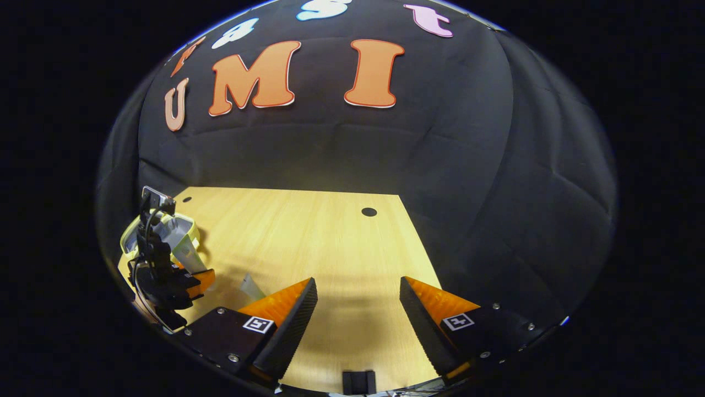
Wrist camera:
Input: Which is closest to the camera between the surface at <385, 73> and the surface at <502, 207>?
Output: the surface at <385, 73>
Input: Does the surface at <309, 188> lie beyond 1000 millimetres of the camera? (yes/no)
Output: no
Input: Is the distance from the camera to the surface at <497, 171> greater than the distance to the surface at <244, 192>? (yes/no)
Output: no
